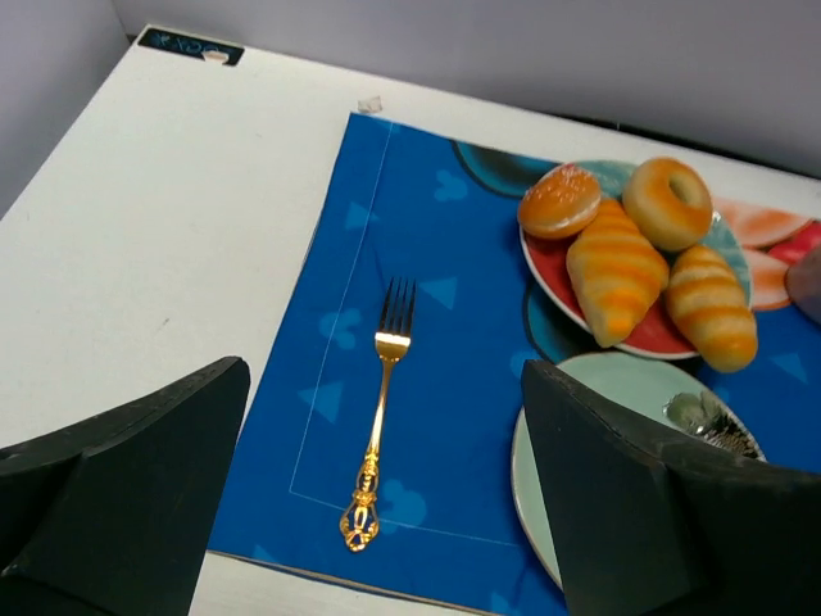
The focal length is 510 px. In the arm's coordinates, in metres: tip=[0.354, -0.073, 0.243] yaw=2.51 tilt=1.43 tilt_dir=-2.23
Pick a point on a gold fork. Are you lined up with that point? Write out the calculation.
Gold fork: at (377, 411)
Going straight down, the gripper lands at: (340, 509)
Error right in the picture ≈ 0.023 m
Error up in the picture ≈ 0.070 m
Picture right, in the arm's axes = (cos(yaw), sin(yaw)) = (cos(2.51), sin(2.51)) = (-0.807, 0.590)
Picture up, in the arm's axes = (-sin(yaw), cos(yaw)) = (-0.590, -0.807)
Move = error right × picture right + error up × picture up = 0.023 × (-0.807, 0.590) + 0.070 × (-0.590, -0.807) = (-0.060, -0.043) m
Goal = tip + move = (0.354, -0.073) + (-0.060, -0.043) = (0.294, -0.116) m
Length of the move = √((-0.060)² + (-0.043)²) = 0.074 m
Lined up (within 0.02 m)? 0.074 ≥ 0.02, so no
